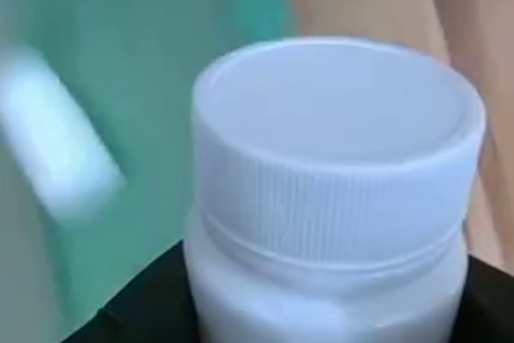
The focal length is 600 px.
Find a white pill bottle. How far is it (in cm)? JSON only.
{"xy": [338, 246], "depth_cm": 6.8}
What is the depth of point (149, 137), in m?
0.310
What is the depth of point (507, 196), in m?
0.242
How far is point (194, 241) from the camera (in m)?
0.081
